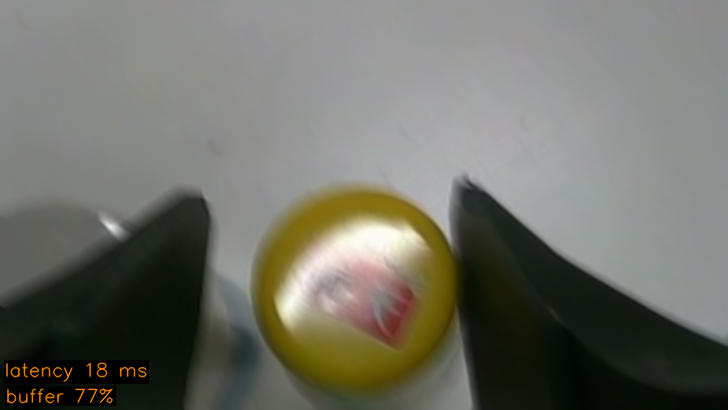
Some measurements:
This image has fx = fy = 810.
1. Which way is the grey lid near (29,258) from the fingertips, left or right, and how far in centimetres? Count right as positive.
-6.4
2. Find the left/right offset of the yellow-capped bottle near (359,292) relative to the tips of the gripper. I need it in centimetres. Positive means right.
+0.5
